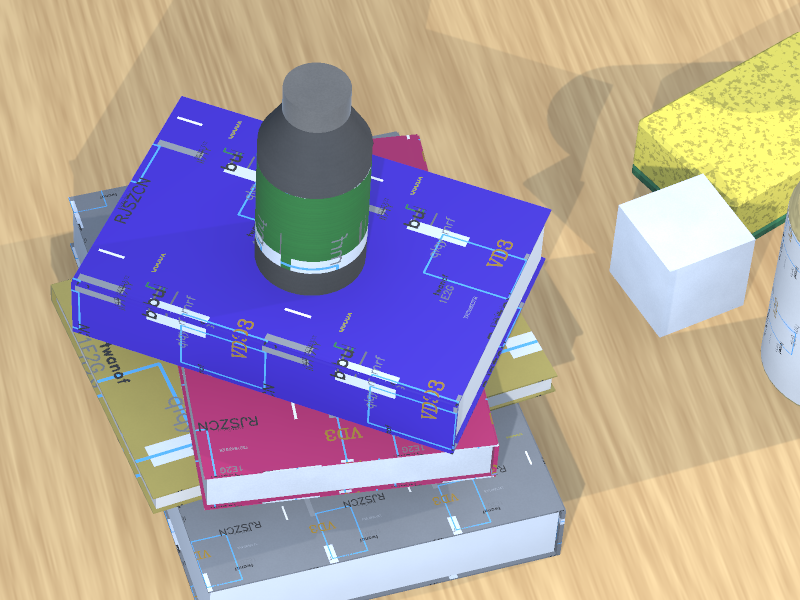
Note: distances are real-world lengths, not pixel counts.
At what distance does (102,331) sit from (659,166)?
32.1 cm

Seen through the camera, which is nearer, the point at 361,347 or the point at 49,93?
the point at 361,347

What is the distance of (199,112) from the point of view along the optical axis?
1.64 meters

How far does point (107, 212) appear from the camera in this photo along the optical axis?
66.57 inches

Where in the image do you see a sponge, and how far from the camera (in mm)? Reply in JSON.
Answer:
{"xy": [733, 137], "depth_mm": 1739}

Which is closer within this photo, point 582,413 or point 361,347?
point 361,347

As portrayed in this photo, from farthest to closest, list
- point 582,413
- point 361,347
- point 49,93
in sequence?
point 49,93
point 582,413
point 361,347

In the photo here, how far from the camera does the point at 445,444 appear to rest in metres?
1.55

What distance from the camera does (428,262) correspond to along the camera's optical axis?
1586 mm

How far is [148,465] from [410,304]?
139 mm

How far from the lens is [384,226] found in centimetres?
159.9

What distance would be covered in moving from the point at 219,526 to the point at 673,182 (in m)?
0.32

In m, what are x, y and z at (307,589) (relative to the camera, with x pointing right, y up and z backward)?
(-0.042, -0.130, -1.571)

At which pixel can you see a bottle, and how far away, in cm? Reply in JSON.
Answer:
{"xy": [313, 184], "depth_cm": 151.4}

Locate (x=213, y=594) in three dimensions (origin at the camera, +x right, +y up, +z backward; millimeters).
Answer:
(-83, -131, -1551)

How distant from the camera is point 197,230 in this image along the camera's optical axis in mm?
1592

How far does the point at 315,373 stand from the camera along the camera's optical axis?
5.091ft

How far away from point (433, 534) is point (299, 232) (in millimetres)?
152

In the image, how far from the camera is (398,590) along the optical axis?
1.59m
